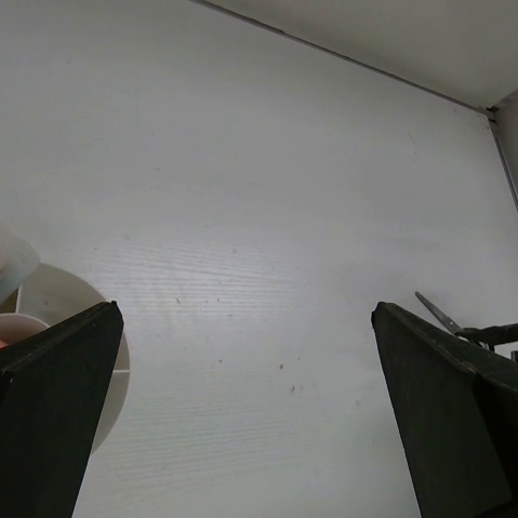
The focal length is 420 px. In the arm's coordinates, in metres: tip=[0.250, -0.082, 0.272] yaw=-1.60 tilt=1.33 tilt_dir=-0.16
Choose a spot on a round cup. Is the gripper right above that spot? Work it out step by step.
Round cup: at (12, 328)
Where the gripper would land: (115, 391)
Error right in the picture ≈ -0.080 m
Error up in the picture ≈ 0.020 m
Picture right, in the arm's axes = (cos(yaw), sin(yaw)) = (cos(-1.60), sin(-1.60)) = (-0.029, -1.000)
Picture up, in the arm's axes = (-sin(yaw), cos(yaw)) = (1.000, -0.029)
Move = error right × picture right + error up × picture up = -0.080 × (-0.029, -1.000) + 0.020 × (1.000, -0.029) = (0.022, 0.079) m
Target = tip + move = (0.250, -0.082) + (0.022, 0.079) = (0.272, -0.003) m
Distance to move = √(0.022² + 0.079²) = 0.082 m
Lined up (within 0.02 m)? 0.082 ≥ 0.02, so no
